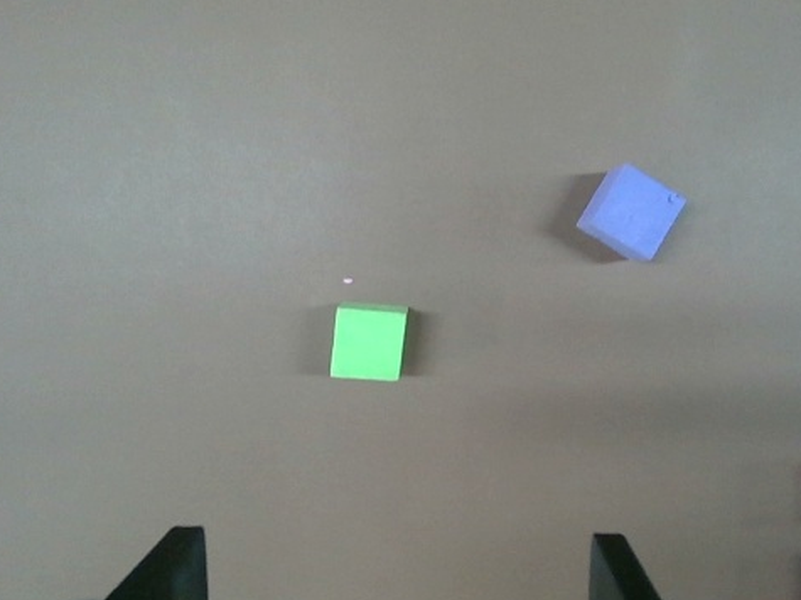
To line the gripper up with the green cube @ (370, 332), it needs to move 5.0 cm left.
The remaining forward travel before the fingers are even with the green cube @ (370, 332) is 39.9 cm.
